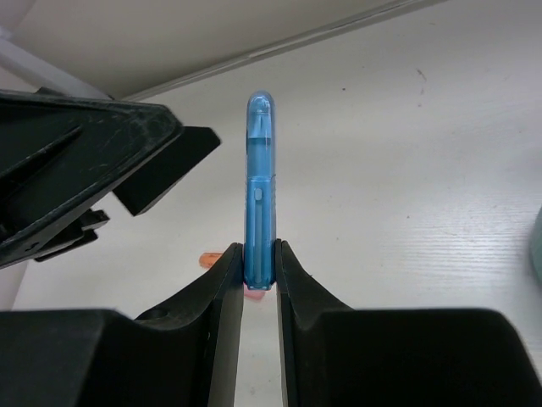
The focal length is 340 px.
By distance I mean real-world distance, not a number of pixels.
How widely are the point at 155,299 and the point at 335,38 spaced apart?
513mm

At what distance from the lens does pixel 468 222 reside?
35.7 cm

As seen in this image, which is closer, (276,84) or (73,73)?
(276,84)

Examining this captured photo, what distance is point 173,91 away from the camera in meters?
0.719

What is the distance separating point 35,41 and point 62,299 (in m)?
0.563

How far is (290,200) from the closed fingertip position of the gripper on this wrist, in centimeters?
32.8

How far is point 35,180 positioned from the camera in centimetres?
12.5

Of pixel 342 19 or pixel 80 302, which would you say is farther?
pixel 80 302

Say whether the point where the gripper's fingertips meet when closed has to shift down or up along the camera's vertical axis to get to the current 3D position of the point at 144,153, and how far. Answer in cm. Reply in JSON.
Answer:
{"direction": "up", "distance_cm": 3.9}

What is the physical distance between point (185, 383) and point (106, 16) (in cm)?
73.5

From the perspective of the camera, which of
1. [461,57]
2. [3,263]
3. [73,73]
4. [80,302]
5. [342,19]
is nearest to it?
[3,263]

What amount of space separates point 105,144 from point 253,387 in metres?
0.371

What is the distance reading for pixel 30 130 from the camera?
124mm

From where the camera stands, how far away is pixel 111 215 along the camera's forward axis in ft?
2.171

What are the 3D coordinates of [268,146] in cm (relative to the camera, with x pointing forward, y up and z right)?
(13.9, 2.5, -0.2)

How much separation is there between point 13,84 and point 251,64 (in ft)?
1.910

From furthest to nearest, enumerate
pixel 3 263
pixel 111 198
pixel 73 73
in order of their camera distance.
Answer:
pixel 73 73
pixel 111 198
pixel 3 263

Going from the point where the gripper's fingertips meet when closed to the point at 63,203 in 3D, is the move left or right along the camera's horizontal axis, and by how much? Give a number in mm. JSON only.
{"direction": "left", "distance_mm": 74}

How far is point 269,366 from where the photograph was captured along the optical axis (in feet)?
1.323

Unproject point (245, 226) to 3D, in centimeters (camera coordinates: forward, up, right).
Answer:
(13.6, -0.8, -1.1)

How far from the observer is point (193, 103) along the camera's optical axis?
668 mm

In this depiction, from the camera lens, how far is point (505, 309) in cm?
31.5

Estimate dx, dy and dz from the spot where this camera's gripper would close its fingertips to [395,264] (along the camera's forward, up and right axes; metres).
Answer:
(0.228, -0.046, 0.143)

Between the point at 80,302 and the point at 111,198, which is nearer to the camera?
the point at 80,302

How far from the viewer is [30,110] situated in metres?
0.124

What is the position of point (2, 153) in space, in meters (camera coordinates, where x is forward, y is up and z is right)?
(0.122, 0.020, -0.100)

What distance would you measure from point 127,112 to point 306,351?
0.380 feet
